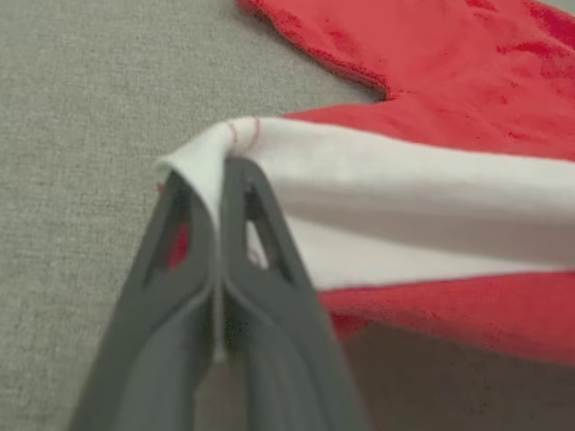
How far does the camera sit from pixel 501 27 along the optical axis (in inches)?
12.96

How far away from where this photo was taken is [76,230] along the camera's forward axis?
20.3 centimetres

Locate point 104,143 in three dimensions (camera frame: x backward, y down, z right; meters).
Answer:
(-0.232, -0.025, -0.064)

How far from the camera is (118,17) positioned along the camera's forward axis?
0.299 meters

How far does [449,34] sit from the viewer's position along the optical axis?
0.327m

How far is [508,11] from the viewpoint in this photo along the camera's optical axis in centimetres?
34.3

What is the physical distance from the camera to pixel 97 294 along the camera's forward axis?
19.0cm

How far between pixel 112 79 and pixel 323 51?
0.316 feet

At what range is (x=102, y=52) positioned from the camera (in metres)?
0.275

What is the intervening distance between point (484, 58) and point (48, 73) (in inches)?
7.61

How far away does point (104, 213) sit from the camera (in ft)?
0.689

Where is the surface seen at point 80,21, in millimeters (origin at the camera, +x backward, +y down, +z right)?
(-288, -85, -91)

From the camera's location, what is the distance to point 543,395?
20.6 cm

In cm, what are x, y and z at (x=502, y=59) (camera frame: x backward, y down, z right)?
(-31.4, -7.1, 9.8)
